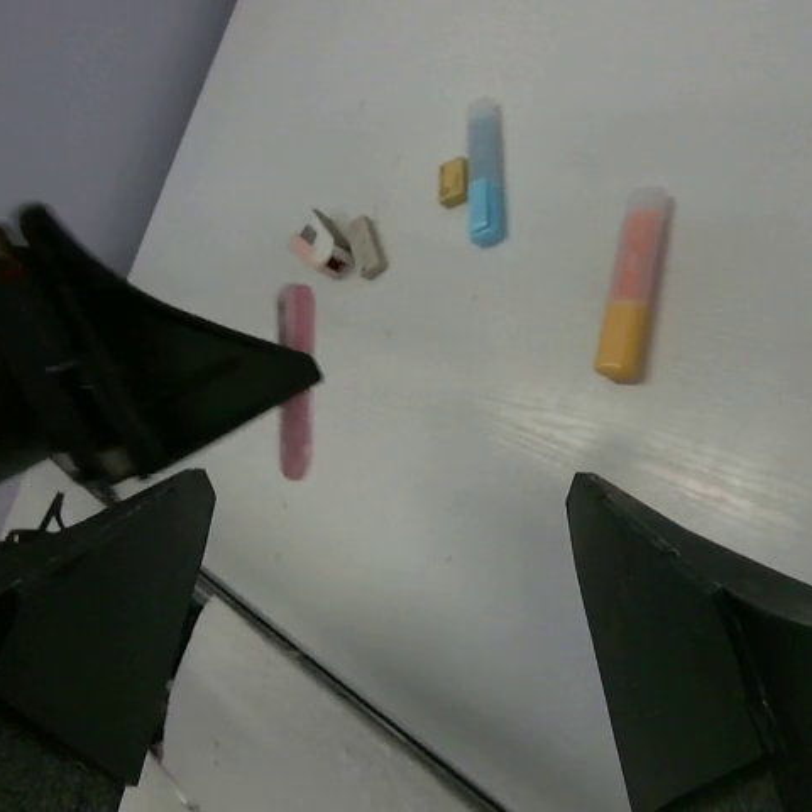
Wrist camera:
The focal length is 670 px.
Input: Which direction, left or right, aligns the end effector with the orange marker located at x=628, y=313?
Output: Right
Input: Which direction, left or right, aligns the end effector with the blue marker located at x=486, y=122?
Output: Right
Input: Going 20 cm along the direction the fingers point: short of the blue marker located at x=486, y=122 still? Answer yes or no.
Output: Yes
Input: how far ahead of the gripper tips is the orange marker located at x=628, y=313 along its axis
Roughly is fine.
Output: 0.20 m
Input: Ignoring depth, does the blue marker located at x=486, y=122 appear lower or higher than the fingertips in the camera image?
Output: Higher
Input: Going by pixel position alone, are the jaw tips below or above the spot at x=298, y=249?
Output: Below
